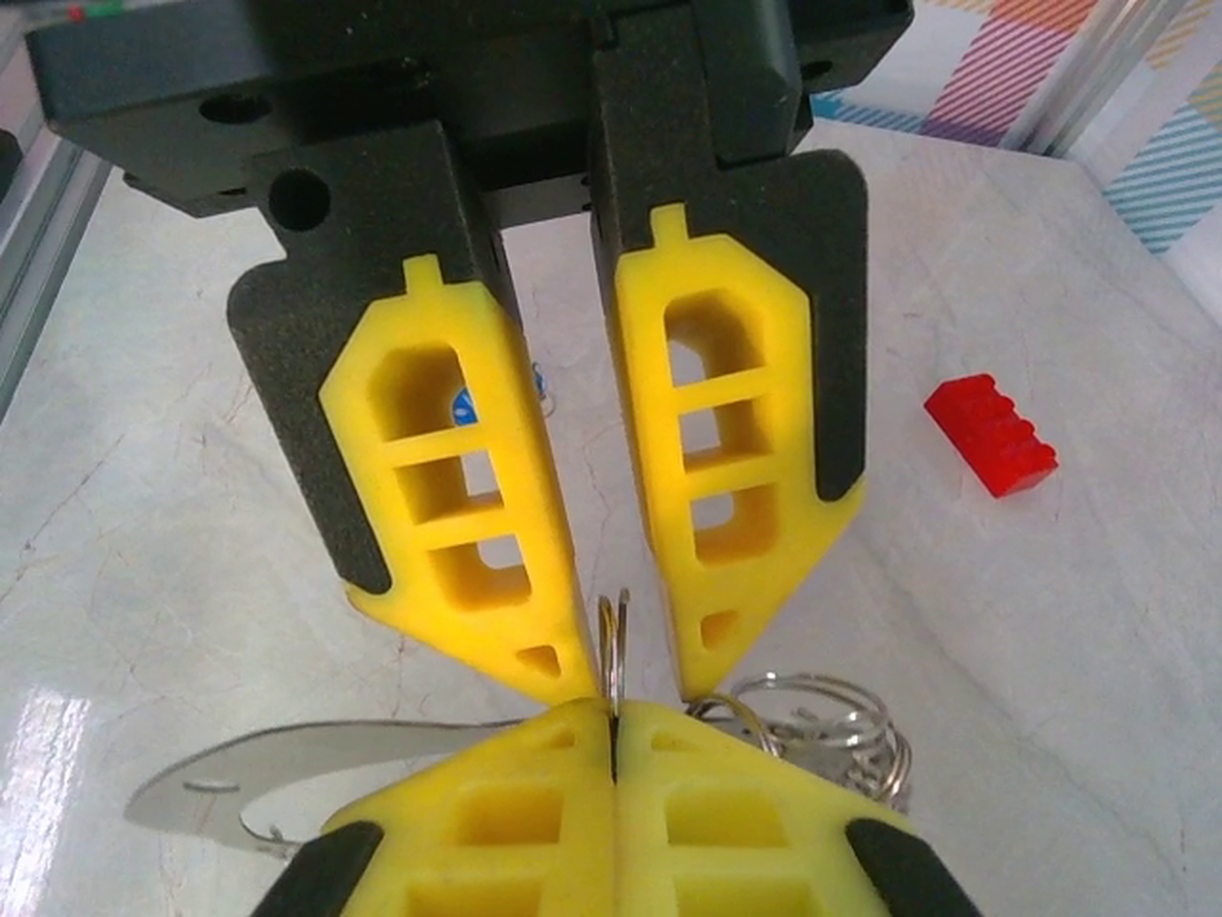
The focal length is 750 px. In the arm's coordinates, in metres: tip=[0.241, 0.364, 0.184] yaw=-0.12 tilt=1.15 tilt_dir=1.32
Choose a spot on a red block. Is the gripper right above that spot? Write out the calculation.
Red block: at (995, 440)
Spot straight below the gripper: below the image
Error right in the image ≈ 0.240 m
Error up in the image ≈ 0.212 m
Image right, in the arm's axes = (cos(yaw), sin(yaw)) = (cos(-0.12), sin(-0.12)) = (0.993, -0.120)
Image up, in the arm's axes = (-sin(yaw), cos(yaw)) = (0.120, 0.993)
Move = error right × image right + error up × image up = 0.240 × (0.993, -0.120) + 0.212 × (0.120, 0.993) = (0.264, 0.182) m
Target = tip + move = (0.241, 0.364) + (0.264, 0.182) = (0.505, 0.546) m
Distance to move = √(0.264² + 0.182²) = 0.321 m
Lined up (within 0.02 m)? 0.321 ≥ 0.02, so no
